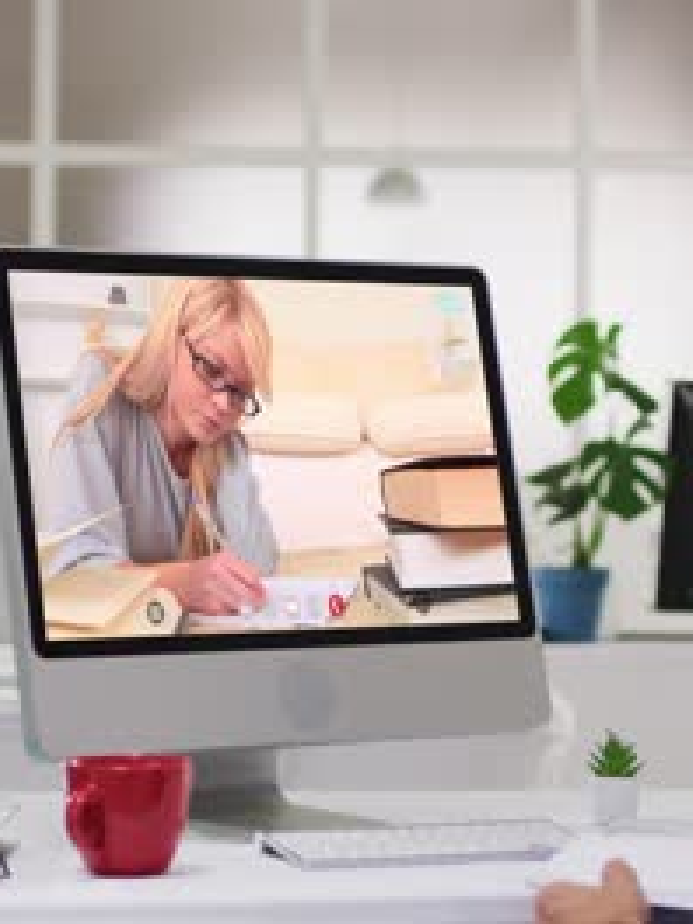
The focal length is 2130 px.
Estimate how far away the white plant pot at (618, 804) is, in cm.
207.0
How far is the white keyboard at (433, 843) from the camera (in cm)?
185.1
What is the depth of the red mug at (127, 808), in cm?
174.2
